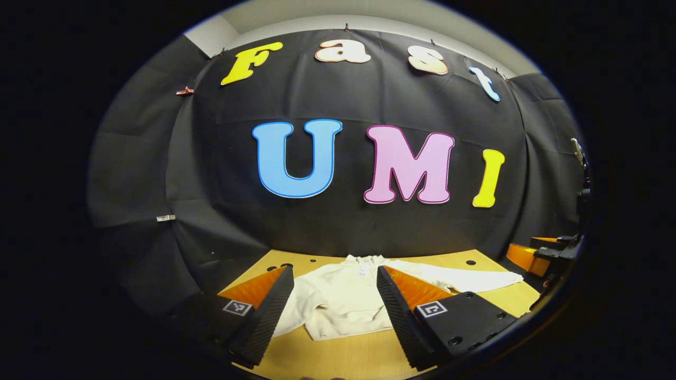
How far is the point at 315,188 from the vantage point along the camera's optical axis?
0.601m

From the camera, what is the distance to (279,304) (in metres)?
0.096

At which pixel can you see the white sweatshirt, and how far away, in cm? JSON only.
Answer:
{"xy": [343, 303], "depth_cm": 41.6}

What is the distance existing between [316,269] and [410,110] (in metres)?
0.791

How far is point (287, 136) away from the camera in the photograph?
0.555 m

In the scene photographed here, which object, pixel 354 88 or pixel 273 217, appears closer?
pixel 354 88

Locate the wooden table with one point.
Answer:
(338,359)

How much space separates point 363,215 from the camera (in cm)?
63.6

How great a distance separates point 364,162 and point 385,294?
1.670 feet

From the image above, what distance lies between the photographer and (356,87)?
504 mm

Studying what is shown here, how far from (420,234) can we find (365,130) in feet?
1.732

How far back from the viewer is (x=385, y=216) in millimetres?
629

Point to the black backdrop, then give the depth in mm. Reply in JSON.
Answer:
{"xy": [338, 95], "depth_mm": 516}

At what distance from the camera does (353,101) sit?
1.699 ft

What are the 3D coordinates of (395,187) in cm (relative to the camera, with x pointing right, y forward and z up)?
(20.8, 57.8, 2.5)

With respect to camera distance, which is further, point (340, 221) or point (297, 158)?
point (340, 221)

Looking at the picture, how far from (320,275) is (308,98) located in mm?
762

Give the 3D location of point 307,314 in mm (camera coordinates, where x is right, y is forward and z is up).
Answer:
(-77, 330, -357)

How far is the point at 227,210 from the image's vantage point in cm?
65.8
